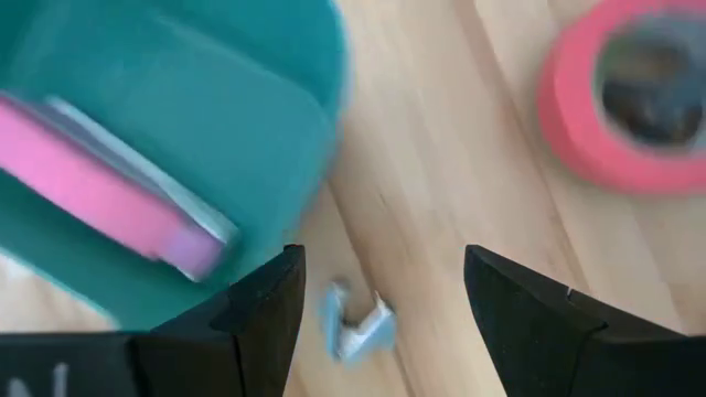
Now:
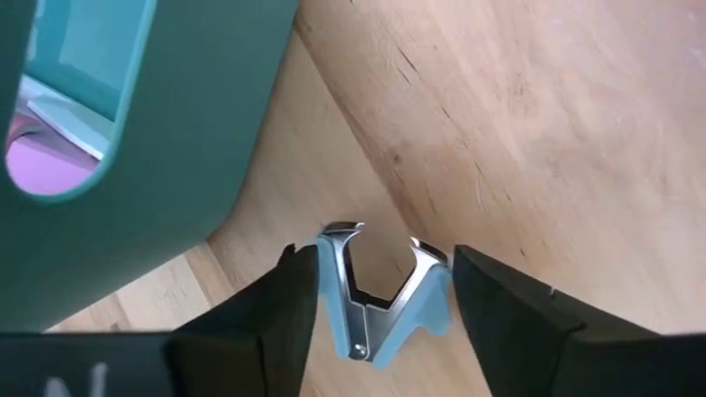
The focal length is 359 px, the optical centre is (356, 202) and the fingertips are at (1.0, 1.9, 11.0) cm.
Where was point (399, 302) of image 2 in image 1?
[364, 328]
